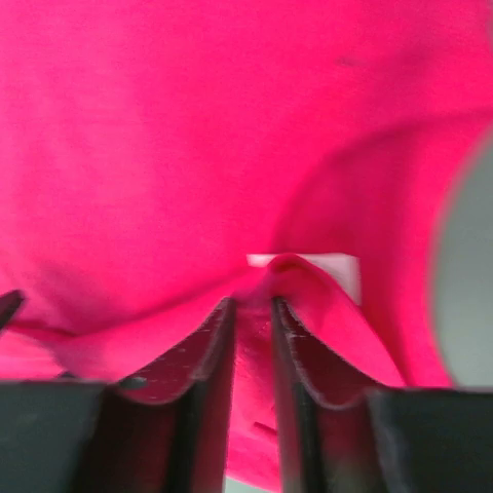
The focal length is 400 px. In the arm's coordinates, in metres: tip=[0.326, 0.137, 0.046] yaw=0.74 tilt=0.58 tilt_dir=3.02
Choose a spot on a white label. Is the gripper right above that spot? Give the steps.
White label: pixel (341, 266)
Spot straight below the gripper: (271, 281)
Gap right in the picture ≈ 0.026 m
Gap up in the picture ≈ 0.008 m
Picture right, in the arm's axes = (cos(yaw), sin(yaw)) = (cos(0.74), sin(0.74)) = (0.738, 0.674)
Picture up, in the arm's axes = (-sin(yaw), cos(yaw)) = (-0.674, 0.738)
Move = gap right × picture right + gap up × picture up = 0.026 × (0.738, 0.674) + 0.008 × (-0.674, 0.738) = (0.014, 0.023) m
New position = tip + move = (0.326, 0.137) + (0.014, 0.023) = (0.340, 0.160) m
Distance to move = √(0.014² + 0.023²) = 0.027 m
Lined up (within 0.02 m)? 0.027 ≥ 0.02, so no
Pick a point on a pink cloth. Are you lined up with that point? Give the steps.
Pink cloth: pixel (129, 146)
Spot straight below the gripper: (271, 281)
Gap right in the picture ≈ -0.072 m
Gap up in the picture ≈ 0.047 m
Picture right, in the arm's axes = (cos(yaw), sin(yaw)) = (cos(0.74), sin(0.74)) = (0.738, 0.674)
Picture up, in the arm's axes = (-sin(yaw), cos(yaw)) = (-0.674, 0.738)
Move = gap right × picture right + gap up × picture up = -0.072 × (0.738, 0.674) + 0.047 × (-0.674, 0.738) = (-0.085, -0.014) m
New position = tip + move = (0.326, 0.137) + (-0.085, -0.014) = (0.241, 0.123) m
Distance to move = √((-0.085)² + (-0.014)²) = 0.086 m
Lined up (within 0.02 m)? 0.086 ≥ 0.02, so no
